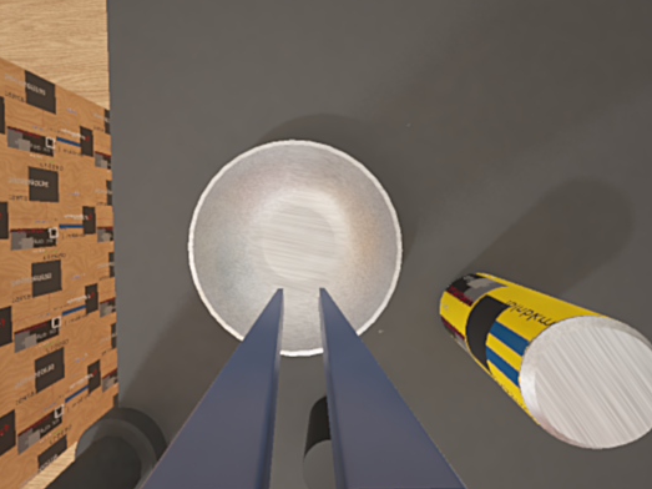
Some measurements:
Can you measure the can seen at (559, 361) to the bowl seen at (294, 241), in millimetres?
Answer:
About 195 millimetres.
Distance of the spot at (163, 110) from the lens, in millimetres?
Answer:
About 267 millimetres.
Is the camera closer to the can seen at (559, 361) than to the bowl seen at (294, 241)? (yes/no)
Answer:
Yes.
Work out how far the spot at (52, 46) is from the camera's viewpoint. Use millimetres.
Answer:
About 848 millimetres.
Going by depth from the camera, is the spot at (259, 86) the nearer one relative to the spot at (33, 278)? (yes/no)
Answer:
Yes.
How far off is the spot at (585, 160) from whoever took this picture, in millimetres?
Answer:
About 261 millimetres.
